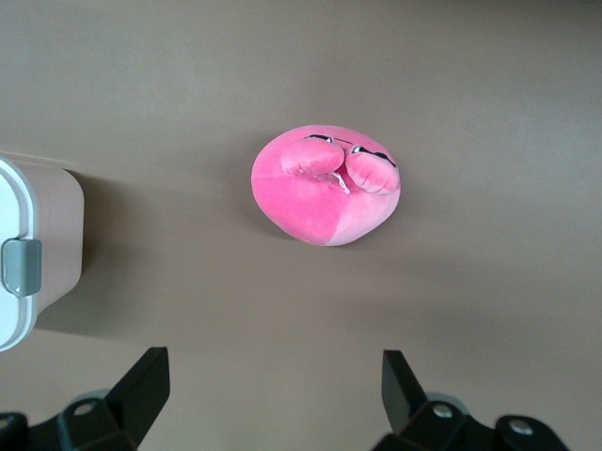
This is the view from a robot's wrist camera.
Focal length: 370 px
<question>Which is farther from the spot the photo was taken from, the toy at <327, 184> or the point at <134, 185>?</question>
<answer>The point at <134, 185>, I'd say.</answer>
<question>How far is the box at <37, 255> from me, looking through this camera?</question>
<answer>40.3 cm from the camera.</answer>
<question>Please determine how far apart the toy at <327, 184> and the box at <37, 255> are.</question>
<answer>Around 33.3 cm.</answer>
